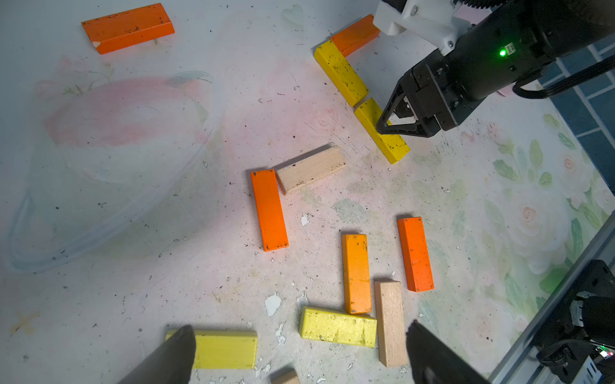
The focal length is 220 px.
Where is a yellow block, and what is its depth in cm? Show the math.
Position in the image: (330, 58)
Opposite edges: (320, 45), (361, 100)
Span in pixels = √((361 - 320)² + (100 - 45)²) = 69 px
Actual span ≈ 9.0 cm
Depth = focal length · actual span / span in pixels = 220 · 9.0 / 69 = 28.7 cm
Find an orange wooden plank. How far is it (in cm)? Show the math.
Position in the image: (419, 277)
Opposite edges: (403, 256), (428, 252)
Span in pixels = √((428 - 403)² + (256 - 252)²) = 25 px
Actual span ≈ 3.3 cm
Depth = focal length · actual span / span in pixels = 220 · 3.3 / 25 = 29.0 cm
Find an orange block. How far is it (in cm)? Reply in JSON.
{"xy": [122, 29], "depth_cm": 24.7}
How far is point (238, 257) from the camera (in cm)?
24.7
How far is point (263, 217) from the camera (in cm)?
24.6
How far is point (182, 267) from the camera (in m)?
0.234
